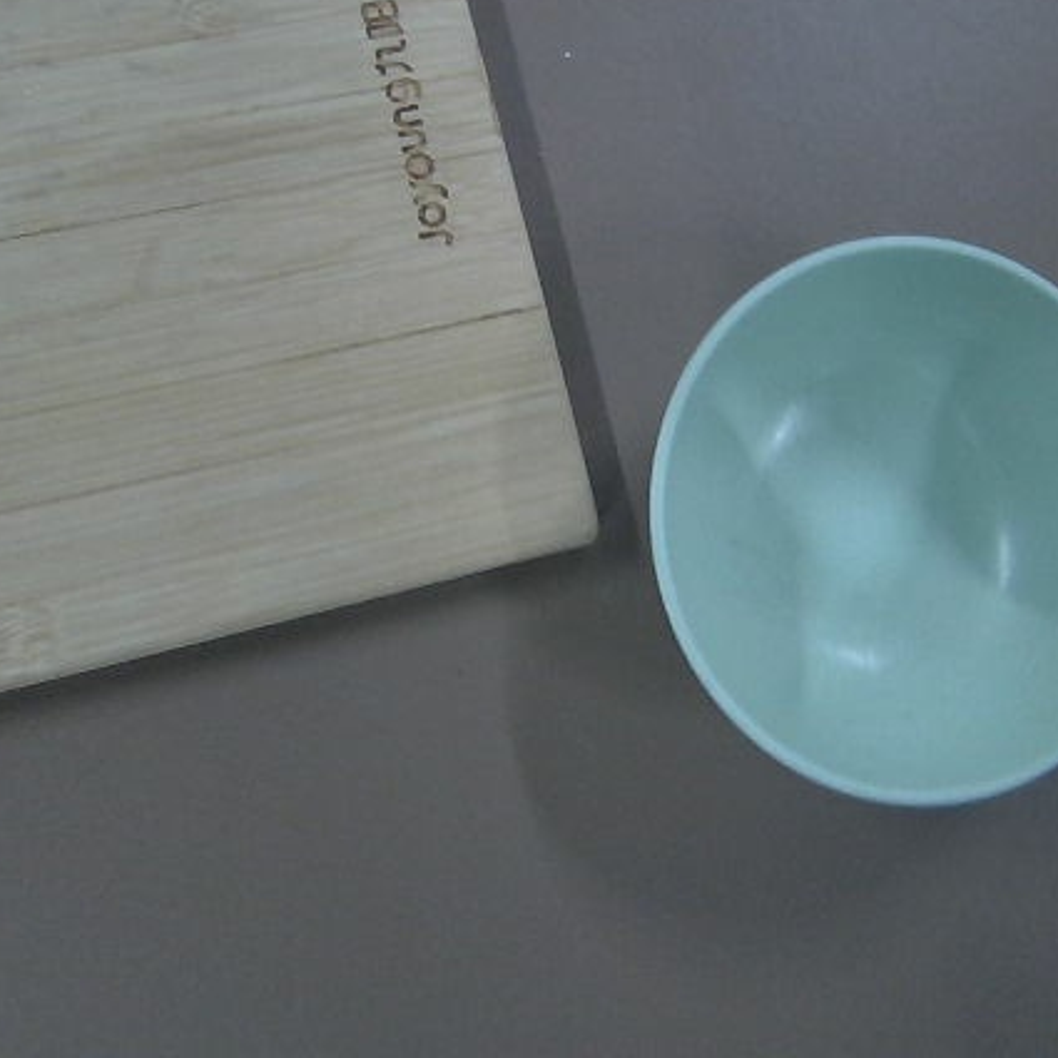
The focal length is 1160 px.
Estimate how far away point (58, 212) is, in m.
0.291
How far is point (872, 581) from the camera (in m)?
0.333
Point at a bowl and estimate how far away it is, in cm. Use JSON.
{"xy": [912, 499], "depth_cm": 33.5}
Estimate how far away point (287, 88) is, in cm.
30.5
